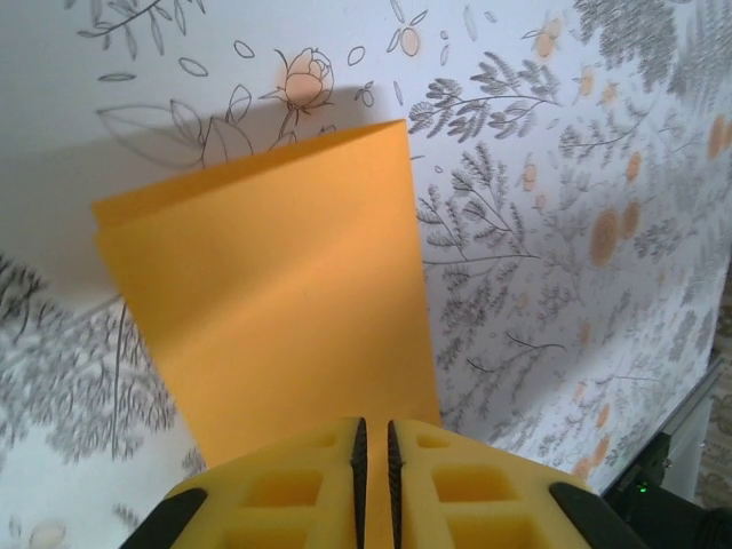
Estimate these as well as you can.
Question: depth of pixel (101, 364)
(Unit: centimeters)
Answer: Its depth is about 11.7 cm.

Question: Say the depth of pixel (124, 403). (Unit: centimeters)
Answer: I'd estimate 12.3 cm.

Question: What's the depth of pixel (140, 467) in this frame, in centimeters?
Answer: Roughly 13.0 cm from the viewpoint.

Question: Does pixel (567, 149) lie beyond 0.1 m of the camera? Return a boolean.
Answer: true

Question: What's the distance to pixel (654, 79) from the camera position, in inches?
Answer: It's roughly 11.6 in from the lens.

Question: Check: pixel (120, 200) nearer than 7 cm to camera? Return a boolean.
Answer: false

